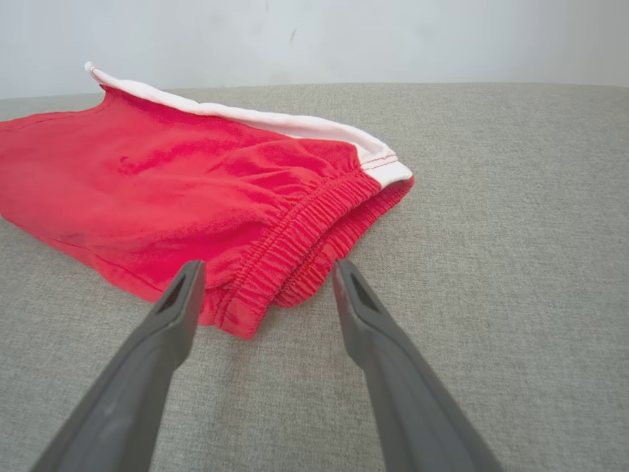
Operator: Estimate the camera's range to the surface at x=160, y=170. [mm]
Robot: 208
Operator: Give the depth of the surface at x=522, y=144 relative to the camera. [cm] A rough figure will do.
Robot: 24
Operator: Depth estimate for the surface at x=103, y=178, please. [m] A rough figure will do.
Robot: 0.20
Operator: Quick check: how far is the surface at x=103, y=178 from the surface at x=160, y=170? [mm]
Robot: 38
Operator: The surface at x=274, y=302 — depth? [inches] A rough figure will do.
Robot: 6
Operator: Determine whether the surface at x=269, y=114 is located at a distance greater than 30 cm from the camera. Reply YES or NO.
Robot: NO
